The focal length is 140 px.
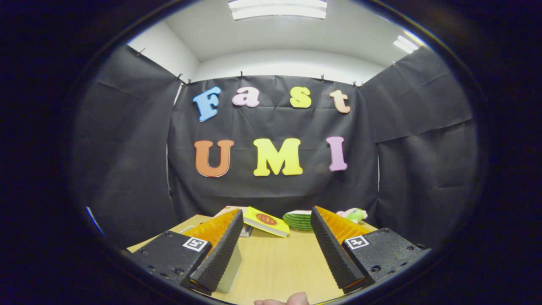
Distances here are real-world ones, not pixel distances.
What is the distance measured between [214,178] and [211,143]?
0.305 meters

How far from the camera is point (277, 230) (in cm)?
60.5

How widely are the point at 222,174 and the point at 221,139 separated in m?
0.309

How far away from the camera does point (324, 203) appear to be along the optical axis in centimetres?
97.2

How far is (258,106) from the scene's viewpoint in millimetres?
1049

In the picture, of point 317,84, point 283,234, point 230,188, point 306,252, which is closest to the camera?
point 306,252

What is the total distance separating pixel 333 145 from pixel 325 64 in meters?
1.177

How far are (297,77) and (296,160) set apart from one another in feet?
2.993

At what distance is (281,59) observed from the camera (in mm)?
1246

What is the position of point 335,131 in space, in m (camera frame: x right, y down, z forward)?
(0.479, -0.248, 1.034)

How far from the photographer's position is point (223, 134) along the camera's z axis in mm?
1016

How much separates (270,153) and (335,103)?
75.7cm

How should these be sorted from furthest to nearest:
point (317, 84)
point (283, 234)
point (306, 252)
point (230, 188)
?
point (317, 84), point (230, 188), point (283, 234), point (306, 252)

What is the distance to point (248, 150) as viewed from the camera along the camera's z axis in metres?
1.009

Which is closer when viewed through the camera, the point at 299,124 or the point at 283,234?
the point at 283,234

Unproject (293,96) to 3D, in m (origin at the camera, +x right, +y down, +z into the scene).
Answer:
(0.147, -0.593, 1.067)

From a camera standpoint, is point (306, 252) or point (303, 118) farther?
point (303, 118)

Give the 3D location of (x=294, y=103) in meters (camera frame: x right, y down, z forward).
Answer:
(0.157, -0.518, 1.059)

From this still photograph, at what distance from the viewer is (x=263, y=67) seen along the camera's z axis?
122.3 cm

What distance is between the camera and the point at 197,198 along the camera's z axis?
90.7 cm

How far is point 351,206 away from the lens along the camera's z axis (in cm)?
95.7

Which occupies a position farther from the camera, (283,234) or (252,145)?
(252,145)

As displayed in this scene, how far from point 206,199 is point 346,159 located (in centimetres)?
115.1
